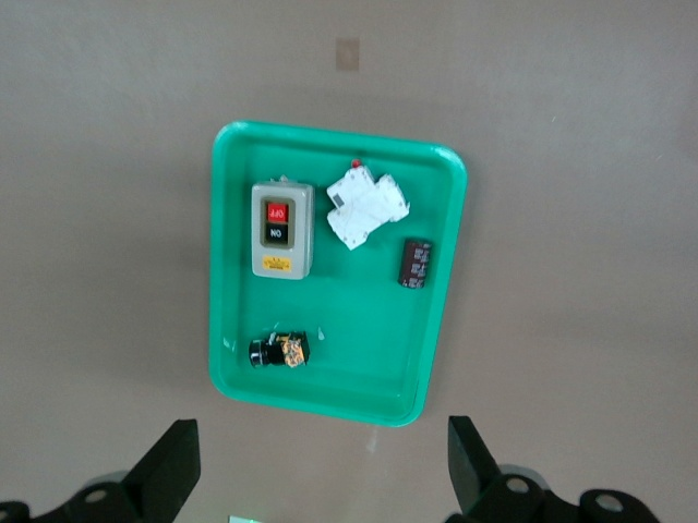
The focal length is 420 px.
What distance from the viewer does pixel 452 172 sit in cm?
41.5

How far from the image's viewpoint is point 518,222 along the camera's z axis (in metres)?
0.444

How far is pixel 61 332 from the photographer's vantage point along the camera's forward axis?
56.0 cm

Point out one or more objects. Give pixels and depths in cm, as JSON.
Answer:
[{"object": "green tray", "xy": [235, 376], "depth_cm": 53.0}]

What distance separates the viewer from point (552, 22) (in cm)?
38.5

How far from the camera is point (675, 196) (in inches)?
16.43

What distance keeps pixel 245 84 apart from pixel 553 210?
344 millimetres

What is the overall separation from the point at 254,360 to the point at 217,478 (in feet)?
0.776

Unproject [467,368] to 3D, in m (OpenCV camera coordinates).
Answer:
(0.137, 0.123, 0.504)

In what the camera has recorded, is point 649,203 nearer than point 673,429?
Yes

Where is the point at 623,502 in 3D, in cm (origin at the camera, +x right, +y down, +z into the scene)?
(6.0, 5.2, 9.3)

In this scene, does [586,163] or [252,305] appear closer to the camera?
[586,163]

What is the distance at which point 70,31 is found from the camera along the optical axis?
1.443 feet

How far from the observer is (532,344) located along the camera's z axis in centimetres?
48.4

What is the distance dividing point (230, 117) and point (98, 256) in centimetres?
24.5

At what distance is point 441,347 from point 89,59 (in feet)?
1.642

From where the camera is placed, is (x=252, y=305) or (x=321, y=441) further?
(x=321, y=441)

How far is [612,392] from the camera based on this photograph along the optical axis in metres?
0.490
